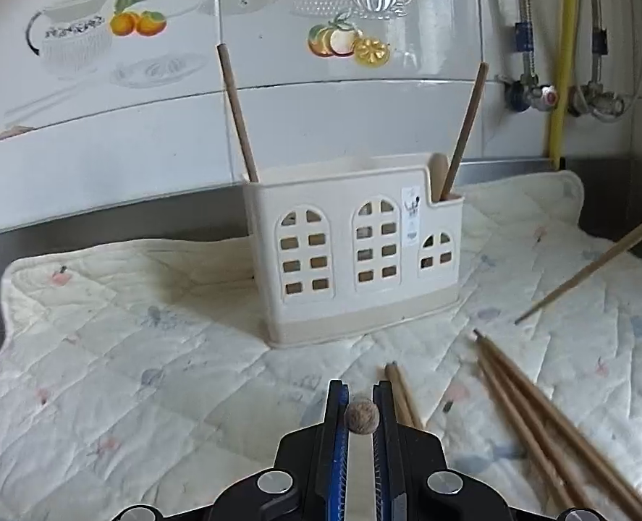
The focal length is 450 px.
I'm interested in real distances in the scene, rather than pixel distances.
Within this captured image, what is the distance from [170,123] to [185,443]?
1.151 feet

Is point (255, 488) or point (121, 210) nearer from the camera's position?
point (255, 488)

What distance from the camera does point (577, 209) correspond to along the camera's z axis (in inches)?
23.49

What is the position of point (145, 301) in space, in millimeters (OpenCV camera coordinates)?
(-199, 44, 477)

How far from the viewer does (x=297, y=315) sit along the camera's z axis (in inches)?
14.84

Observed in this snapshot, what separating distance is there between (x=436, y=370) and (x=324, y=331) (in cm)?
10.6

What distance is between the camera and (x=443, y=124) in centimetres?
54.9

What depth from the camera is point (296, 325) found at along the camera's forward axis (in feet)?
1.246

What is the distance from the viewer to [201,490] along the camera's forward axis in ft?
0.766

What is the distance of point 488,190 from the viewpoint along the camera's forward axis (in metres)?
0.552

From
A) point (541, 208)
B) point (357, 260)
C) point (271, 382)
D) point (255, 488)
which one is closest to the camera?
point (255, 488)

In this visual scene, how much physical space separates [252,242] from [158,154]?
201 millimetres

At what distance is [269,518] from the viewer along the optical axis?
0.220 feet

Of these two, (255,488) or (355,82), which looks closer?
(255,488)

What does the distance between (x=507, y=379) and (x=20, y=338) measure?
498mm

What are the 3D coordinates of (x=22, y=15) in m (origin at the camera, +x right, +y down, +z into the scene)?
(-0.357, -0.289, 0.377)

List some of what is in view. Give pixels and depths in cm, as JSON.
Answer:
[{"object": "white utensil holder", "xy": [358, 263], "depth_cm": 37.4}, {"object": "wooden chopstick", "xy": [362, 417], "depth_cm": 11.6}, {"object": "quilted cloth", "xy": [105, 392], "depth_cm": 32.9}]

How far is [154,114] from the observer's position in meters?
0.465
